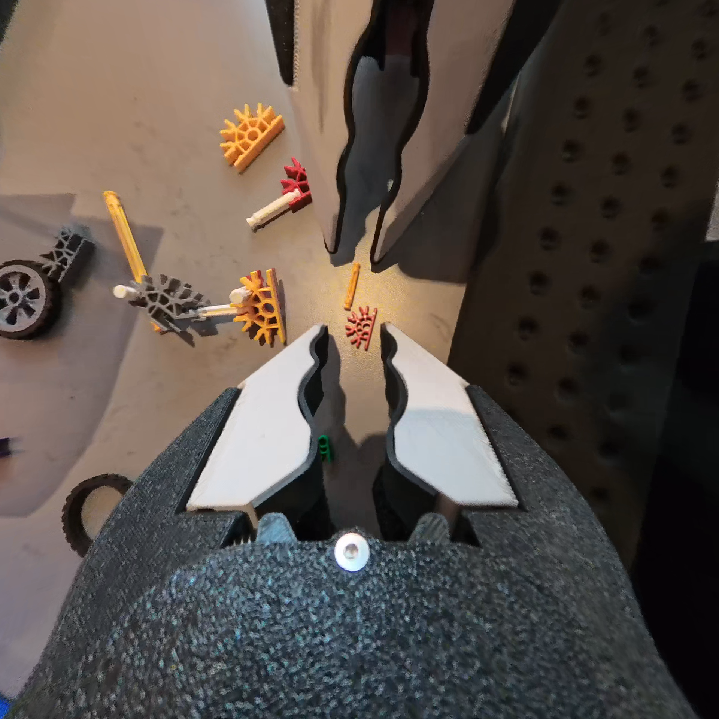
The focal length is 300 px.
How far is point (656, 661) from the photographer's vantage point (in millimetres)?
43

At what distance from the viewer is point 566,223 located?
5.46 inches

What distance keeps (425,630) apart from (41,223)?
0.269 m

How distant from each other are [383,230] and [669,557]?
19.1 cm

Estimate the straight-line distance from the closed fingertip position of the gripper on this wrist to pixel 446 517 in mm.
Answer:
103

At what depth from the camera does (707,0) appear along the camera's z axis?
0.463ft

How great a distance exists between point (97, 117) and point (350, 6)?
0.592ft

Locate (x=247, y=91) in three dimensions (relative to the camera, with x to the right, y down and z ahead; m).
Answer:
(-0.065, -0.156, 0.176)

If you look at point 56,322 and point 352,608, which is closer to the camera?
point 352,608

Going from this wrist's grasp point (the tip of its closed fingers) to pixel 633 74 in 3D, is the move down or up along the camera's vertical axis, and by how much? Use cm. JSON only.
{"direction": "up", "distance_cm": 11.7}

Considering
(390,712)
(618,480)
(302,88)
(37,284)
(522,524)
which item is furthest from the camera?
(37,284)

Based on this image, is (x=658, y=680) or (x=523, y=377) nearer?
(x=658, y=680)

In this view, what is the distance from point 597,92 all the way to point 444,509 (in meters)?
0.198

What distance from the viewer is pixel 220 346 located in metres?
0.169

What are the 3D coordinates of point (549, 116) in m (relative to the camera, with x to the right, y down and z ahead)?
(0.090, -0.115, 0.142)

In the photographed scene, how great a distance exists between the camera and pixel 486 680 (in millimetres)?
39

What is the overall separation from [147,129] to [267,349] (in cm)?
15.1

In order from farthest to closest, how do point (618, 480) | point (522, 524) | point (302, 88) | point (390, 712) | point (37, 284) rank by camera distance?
point (37, 284), point (618, 480), point (302, 88), point (522, 524), point (390, 712)

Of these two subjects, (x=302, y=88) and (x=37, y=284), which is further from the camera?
(x=37, y=284)

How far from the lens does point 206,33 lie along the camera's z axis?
179mm

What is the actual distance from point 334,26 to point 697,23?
179 millimetres

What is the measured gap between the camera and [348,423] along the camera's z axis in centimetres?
16.2

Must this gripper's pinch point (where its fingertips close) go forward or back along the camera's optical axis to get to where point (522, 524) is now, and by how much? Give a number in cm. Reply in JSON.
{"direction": "back", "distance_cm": 9.3}

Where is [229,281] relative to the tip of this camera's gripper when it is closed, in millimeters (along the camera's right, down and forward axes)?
(-73, -29, 19)

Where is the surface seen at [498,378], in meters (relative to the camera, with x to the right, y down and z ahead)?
(0.063, 0.009, 0.137)

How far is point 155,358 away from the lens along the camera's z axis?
0.171 m

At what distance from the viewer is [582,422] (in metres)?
0.134
